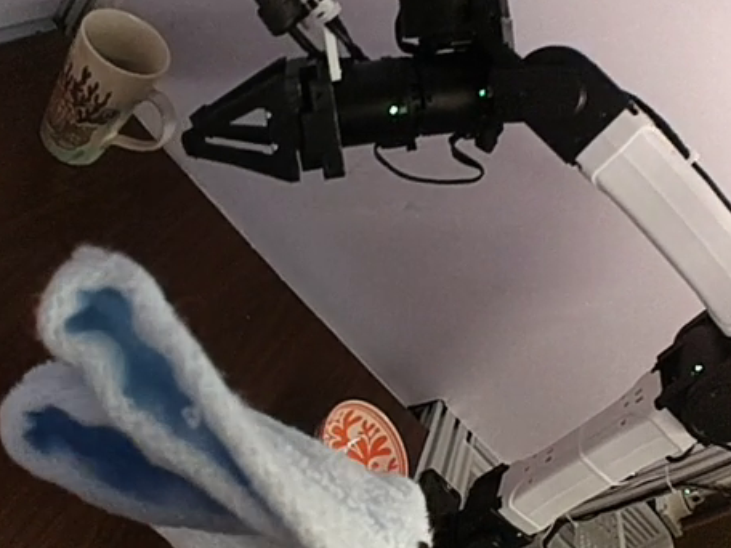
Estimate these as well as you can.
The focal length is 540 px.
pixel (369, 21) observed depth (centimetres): 51
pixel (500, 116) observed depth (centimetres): 31
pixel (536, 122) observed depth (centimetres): 30
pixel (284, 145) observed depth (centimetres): 32
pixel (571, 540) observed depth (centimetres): 79
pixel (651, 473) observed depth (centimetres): 64
